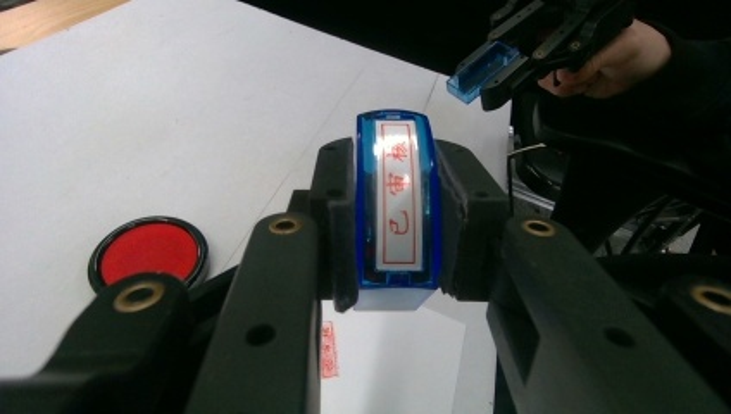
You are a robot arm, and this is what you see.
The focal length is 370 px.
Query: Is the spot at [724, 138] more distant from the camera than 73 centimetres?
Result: no
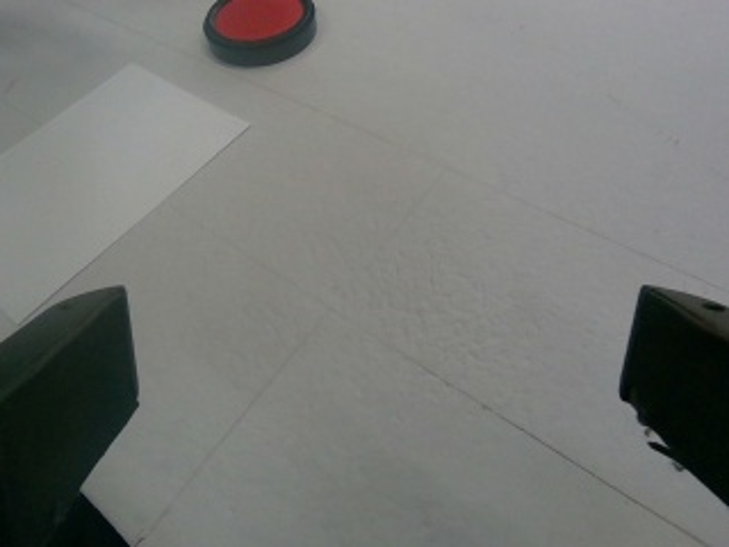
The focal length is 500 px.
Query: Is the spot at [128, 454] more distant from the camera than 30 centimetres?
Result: no
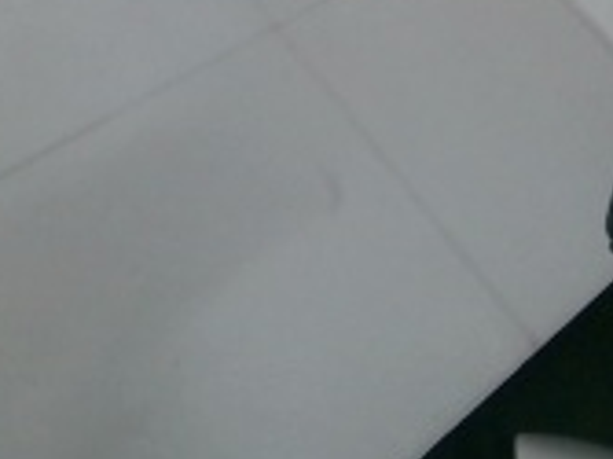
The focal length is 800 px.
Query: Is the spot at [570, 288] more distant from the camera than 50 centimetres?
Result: no
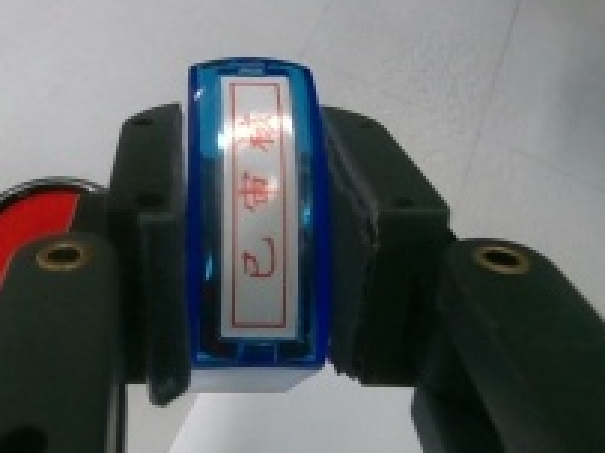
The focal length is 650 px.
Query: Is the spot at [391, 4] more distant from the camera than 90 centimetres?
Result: no
